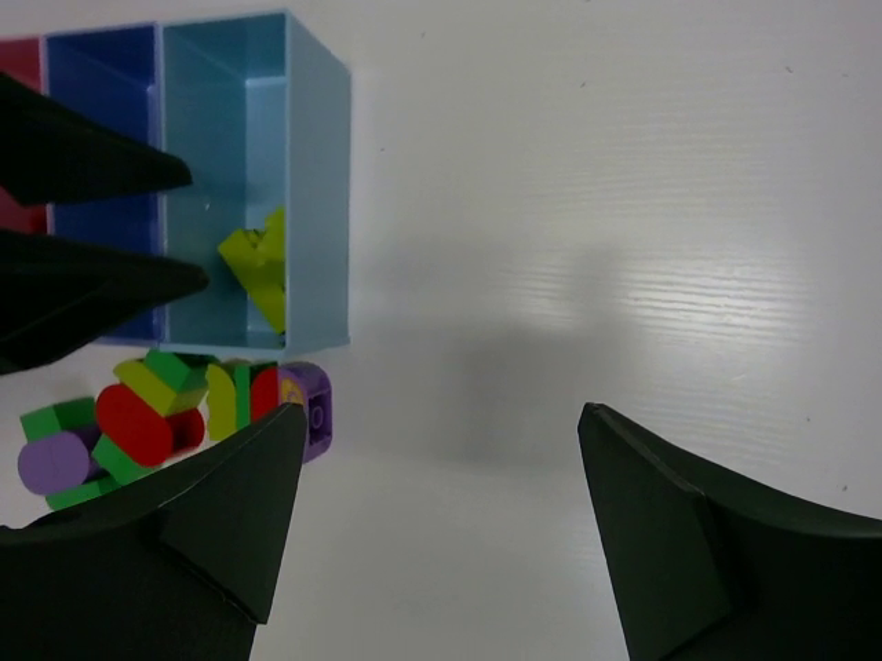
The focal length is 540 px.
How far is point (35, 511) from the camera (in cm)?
40.8
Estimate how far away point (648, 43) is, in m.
0.280
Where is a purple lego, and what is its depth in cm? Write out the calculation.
Location: (305, 384)
Opposite edges: (303, 363), (311, 460)
Apparent size = sqrt((311 - 303)^2 + (460 - 363)^2) = 97 px
Actual size: about 5.8 cm
Depth = focal length * actual size / apparent size = 540 * 5.8 / 97 = 32.3 cm
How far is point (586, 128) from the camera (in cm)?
29.1
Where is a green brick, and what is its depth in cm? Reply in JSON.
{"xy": [75, 413], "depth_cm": 37.0}
